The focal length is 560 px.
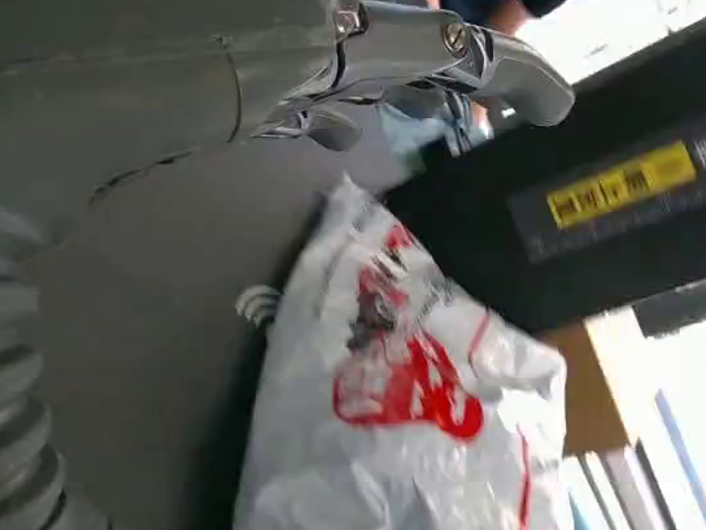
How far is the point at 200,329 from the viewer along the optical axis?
25.5 centimetres

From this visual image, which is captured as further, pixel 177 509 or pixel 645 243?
pixel 645 243

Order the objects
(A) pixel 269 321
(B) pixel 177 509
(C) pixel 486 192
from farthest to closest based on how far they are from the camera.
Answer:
(C) pixel 486 192 > (A) pixel 269 321 > (B) pixel 177 509

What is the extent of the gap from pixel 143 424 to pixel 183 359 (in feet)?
0.105

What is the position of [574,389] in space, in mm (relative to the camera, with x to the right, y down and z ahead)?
(183, 103, 440)

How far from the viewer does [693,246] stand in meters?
0.306

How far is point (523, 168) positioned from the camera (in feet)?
1.179

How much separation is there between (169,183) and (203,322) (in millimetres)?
67

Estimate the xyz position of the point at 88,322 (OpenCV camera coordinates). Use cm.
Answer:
(-9.4, 2.1, 21.6)

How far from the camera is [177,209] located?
0.268m

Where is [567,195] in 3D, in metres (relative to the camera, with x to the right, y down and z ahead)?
(0.139, -0.045, 0.345)

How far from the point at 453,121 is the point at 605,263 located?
0.355 meters

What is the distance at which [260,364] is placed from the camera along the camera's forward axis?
0.277m

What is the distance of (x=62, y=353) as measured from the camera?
205mm

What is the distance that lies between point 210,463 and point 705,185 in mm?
297

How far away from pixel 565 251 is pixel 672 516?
2.474 metres

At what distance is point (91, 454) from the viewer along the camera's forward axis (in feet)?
0.657

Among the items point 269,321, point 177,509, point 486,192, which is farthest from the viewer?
point 486,192

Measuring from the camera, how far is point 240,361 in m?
0.267

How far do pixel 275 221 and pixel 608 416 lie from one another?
0.310m

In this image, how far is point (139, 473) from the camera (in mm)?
211

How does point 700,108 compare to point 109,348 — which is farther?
point 700,108

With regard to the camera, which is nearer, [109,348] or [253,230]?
[109,348]
